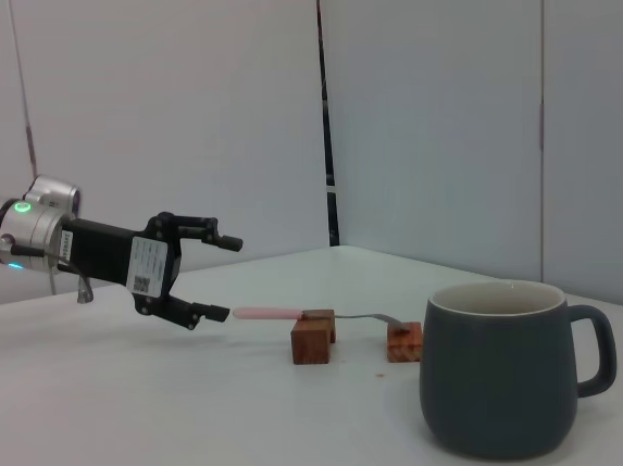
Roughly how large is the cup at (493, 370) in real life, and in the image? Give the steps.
Real size: about 12.7 cm
Edges: (421, 370), (615, 370)
Size in the image = 615 - 421 = 194 px
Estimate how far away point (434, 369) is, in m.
0.39
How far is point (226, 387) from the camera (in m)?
0.51
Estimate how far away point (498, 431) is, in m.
0.37
